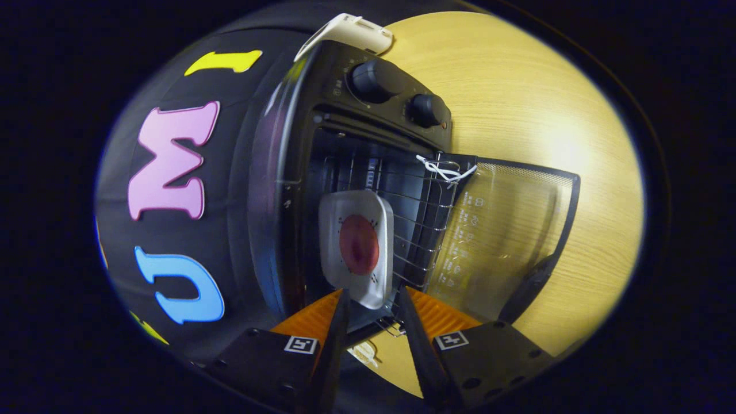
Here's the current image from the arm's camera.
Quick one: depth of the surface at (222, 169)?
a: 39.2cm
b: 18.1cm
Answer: a
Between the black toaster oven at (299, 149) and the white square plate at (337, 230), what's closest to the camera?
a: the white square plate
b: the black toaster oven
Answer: b
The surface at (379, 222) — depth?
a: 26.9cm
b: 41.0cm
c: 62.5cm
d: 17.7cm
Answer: d
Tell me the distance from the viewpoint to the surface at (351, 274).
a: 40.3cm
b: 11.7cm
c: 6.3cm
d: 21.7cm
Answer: d
